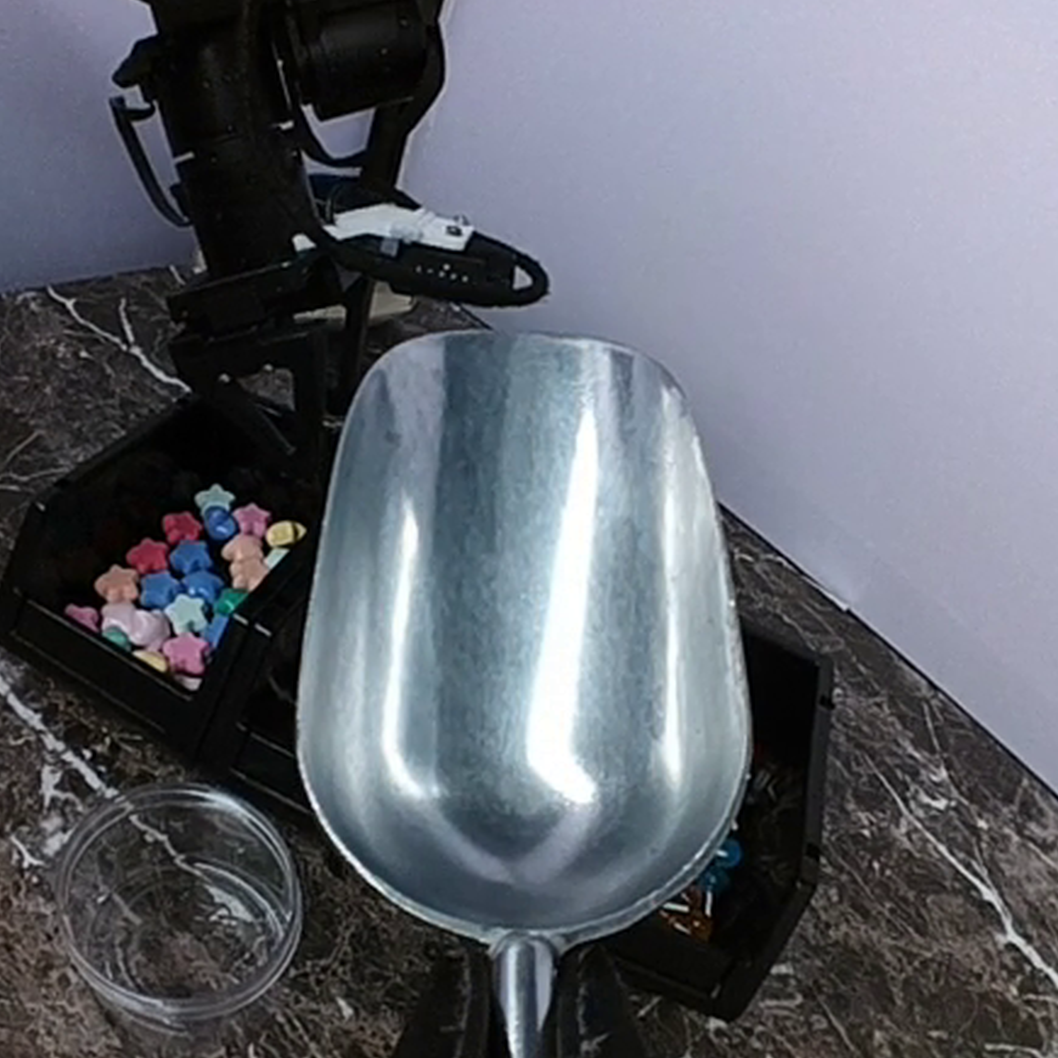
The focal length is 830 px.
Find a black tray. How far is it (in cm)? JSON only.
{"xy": [229, 726], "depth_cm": 30.9}
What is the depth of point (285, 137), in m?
0.312
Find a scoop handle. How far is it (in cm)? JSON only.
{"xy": [521, 957], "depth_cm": 8.2}
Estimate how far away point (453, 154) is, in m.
0.764
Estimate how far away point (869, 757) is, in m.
0.468
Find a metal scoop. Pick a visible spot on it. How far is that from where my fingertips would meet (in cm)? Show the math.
Where the fingertips would meet: at (519, 979), depth ≈ 9.4 cm
Metal scoop: at (526, 711), depth ≈ 12.4 cm
Forward = object depth - fingertip depth = 12.4 - 9.4 = 3.0 cm
Right of the fingertips ≈ 0.1 cm
Down from the fingertips ≈ -2.9 cm
Total distance = sqrt(forward^2 + right^2 + down^2) = sqrt(3.0^2 + 0.1^2 + (-2.9)^2) = 4.2 cm
